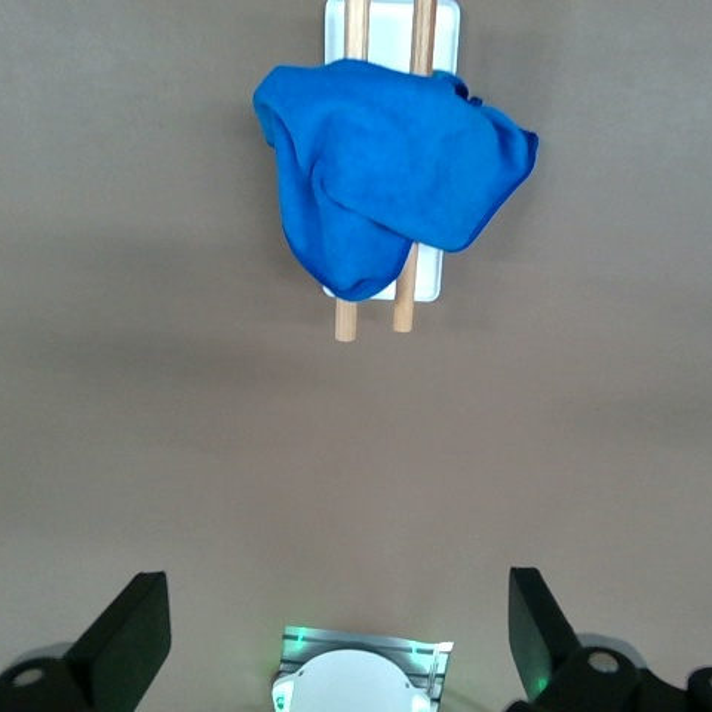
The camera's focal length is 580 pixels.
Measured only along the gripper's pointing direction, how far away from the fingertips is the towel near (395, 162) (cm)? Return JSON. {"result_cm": 21.0}
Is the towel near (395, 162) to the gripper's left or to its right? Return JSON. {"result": "right"}
